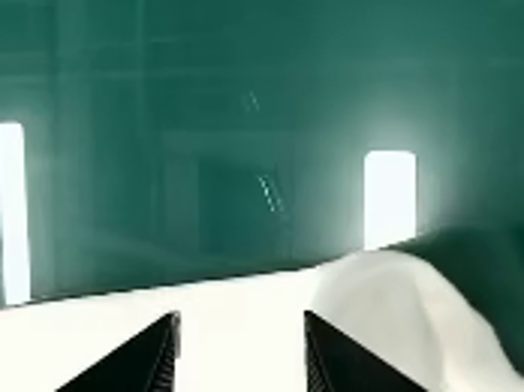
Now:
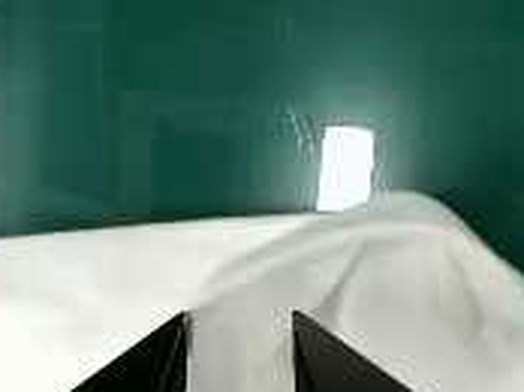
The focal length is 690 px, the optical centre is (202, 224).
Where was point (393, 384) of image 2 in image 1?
on the gripper
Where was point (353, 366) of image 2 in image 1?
on the gripper
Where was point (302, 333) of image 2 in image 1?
on the gripper
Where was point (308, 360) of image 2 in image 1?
on the gripper
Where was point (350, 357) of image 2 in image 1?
on the gripper
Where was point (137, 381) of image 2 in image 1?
on the gripper
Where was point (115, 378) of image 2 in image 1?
on the gripper
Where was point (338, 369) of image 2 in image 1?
on the gripper
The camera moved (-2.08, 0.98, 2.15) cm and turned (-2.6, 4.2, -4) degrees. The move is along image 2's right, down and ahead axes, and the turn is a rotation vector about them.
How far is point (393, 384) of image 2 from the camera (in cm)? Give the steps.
In image 1: it moves with the camera, so can't triangulate
Depth ≈ 12.2 cm
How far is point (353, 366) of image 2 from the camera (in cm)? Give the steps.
In image 1: it moves with the camera, so can't triangulate
Depth ≈ 13.1 cm
